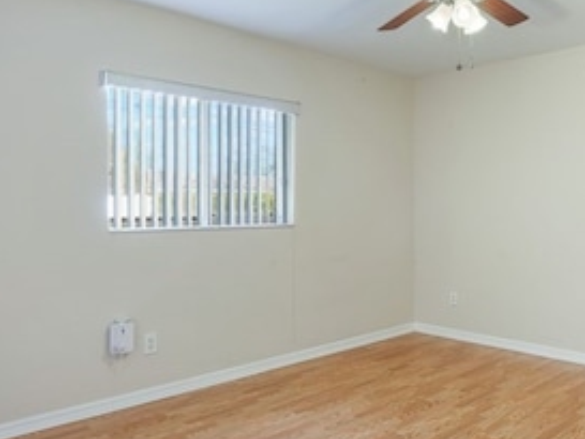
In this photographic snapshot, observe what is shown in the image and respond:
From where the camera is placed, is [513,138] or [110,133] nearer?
[110,133]

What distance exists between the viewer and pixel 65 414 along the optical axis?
3.69 metres

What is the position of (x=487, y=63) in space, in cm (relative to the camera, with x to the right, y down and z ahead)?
(171, -136, 475)

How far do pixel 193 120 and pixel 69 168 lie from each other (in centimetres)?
87

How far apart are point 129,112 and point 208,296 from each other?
4.35 feet

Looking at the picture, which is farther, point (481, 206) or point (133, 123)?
point (481, 206)

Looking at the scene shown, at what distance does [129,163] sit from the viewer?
13.0ft

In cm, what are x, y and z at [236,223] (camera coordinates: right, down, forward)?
(-35, 3, 446)

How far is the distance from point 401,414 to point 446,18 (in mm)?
2258

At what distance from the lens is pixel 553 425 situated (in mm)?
3037

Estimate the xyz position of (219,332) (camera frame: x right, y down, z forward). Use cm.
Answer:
(-45, 79, 431)

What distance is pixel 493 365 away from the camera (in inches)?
168

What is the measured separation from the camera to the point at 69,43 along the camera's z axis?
369 cm

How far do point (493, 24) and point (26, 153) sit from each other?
295cm

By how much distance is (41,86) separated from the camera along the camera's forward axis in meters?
3.62

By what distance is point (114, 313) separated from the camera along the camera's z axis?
389 centimetres

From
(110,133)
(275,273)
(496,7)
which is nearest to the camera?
(496,7)

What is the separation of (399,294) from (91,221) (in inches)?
111

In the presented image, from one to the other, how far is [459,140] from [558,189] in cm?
109

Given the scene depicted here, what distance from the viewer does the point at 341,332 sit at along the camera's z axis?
500 centimetres

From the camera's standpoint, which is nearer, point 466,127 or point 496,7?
point 496,7

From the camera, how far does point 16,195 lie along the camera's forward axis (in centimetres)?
355

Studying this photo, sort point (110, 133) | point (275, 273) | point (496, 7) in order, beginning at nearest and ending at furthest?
1. point (496, 7)
2. point (110, 133)
3. point (275, 273)
